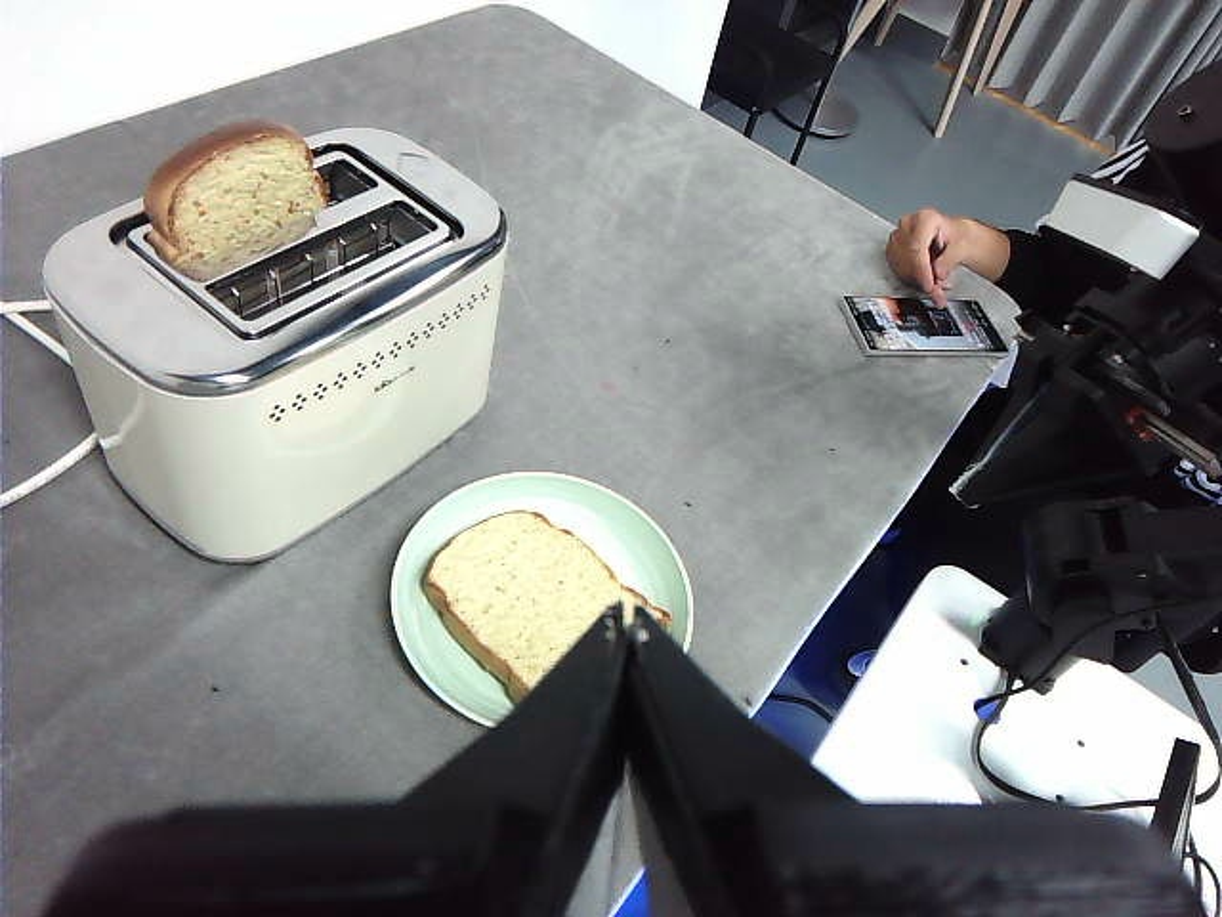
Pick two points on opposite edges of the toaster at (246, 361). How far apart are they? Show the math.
True size ≈ 25.7 cm
Edge pixels: (92, 418), (503, 268)
Size in the image = sqrt((503 - 92)^2 + (418 - 268)^2) = 438 px
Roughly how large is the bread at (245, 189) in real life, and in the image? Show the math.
True size ≈ 10.1 cm
Edge pixels: (149, 236), (312, 157)
Size in the image = sqrt((312 - 149)^2 + (236 - 157)^2) = 181 px
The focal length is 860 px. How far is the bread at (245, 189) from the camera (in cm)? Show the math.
Distance = focal length * true size / size in the image = 860 * 10.1 / 181 = 48.0 cm
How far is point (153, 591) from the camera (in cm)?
54.2
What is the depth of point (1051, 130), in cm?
328.7
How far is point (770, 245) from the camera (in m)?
0.93
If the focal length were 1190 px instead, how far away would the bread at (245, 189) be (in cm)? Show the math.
Distance = focal length * true size / size in the image = 1190 * 10.1 / 181 = 66.4 cm
